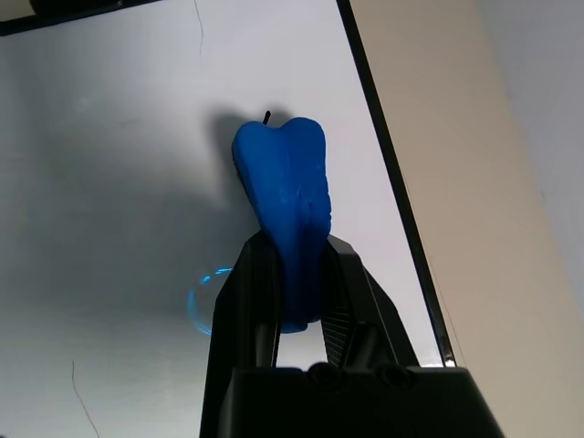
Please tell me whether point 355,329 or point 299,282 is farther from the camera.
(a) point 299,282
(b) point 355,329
(a) point 299,282

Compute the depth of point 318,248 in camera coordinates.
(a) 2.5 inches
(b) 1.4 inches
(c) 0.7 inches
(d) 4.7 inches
(d) 4.7 inches

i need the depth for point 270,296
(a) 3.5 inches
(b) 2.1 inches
(a) 3.5 inches

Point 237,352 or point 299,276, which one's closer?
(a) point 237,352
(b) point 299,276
(a) point 237,352

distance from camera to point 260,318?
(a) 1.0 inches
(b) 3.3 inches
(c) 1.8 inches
(b) 3.3 inches

